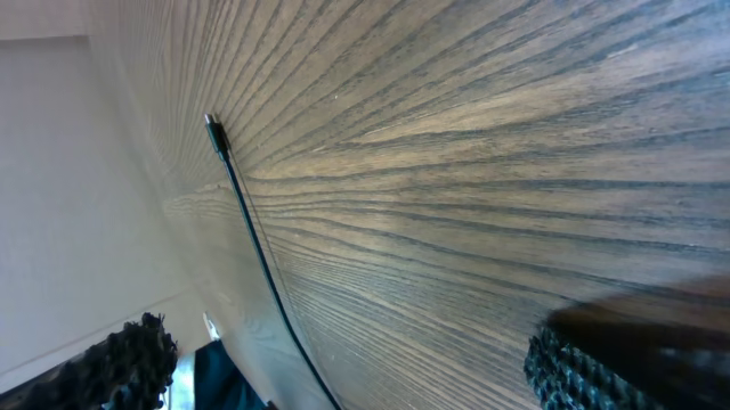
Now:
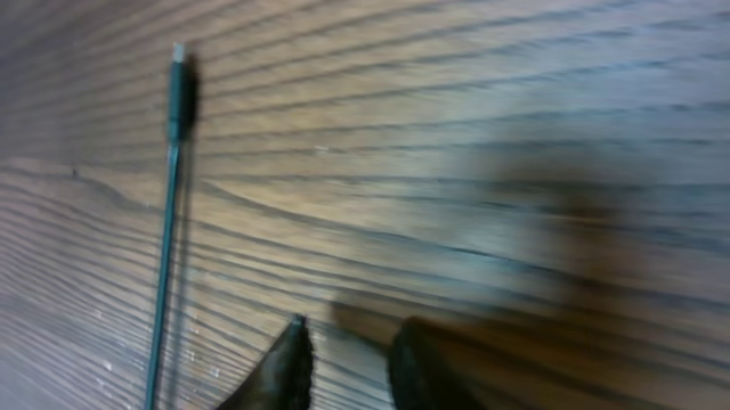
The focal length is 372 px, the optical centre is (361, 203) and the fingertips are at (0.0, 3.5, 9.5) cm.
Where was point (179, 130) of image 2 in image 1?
[223, 155]
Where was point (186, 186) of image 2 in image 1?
[241, 179]
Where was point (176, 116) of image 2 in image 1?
[217, 150]
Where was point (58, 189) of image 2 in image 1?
[219, 196]
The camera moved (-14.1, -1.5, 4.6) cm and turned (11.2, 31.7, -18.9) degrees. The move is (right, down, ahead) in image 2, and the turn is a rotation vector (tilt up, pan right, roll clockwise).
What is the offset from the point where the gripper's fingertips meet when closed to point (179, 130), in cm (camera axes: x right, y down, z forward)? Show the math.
In image 1: (223, 155)
Lens distortion: small
With the camera's turn undone = (223, 155) rotated by (-11.2, -31.7, 18.9) degrees = (-74, 117)
Parallax in x = -74 - 179 = -253 px
Pixels from centre = -74 - 361 = -435 px
Depth = (focal length · move right - pixels from centre · move ahead) / parallax = (372 · (-14.1) - (-435) · 4.6) / (-253) = (-5245.2 - (-2001)) / (-253) = -3244.2 / (-253) = 12.8 cm
Right of the camera = (x - centre x) · depth / focal length = (179 - 361) · 12.8 / 372 = -6.3 cm
Down from the camera = (y - centre y) · depth / focal length = (130 - 203) · 12.8 / 372 = -2.5 cm
Offset = (right, down, depth) - fingertips = (-6.3, -2.5, 12.8) - (0.0, 3.5, 9.5) = (-6.3, -6.0, 3.3) cm
Between the fingers? no
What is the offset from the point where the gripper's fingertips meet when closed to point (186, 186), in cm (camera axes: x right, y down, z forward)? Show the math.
In image 1: (241, 179)
Lens distortion: small
With the camera's turn undone = (241, 179) rotated by (-11.2, -31.7, 18.9) degrees = (-59, 159)
Parallax in x = -59 - 186 = -245 px
Pixels from centre = -59 - 361 = -420 px
Depth = (focal length · move right - pixels from centre · move ahead) / parallax = (372 · (-14.1) - (-420) · 4.6) / (-245) = (-5245.2 - (-1932)) / (-245) = -3313.2 / (-245) = 13.5 cm
Right of the camera = (x - centre x) · depth / focal length = (186 - 361) · 13.5 / 372 = -6.4 cm
Down from the camera = (y - centre y) · depth / focal length = (186 - 203) · 13.5 / 372 = -0.6 cm
Offset = (right, down, depth) - fingertips = (-6.4, -0.6, 13.5) - (0.0, 3.5, 9.5) = (-6.4, -4.1, 4.0) cm
Between the fingers? no
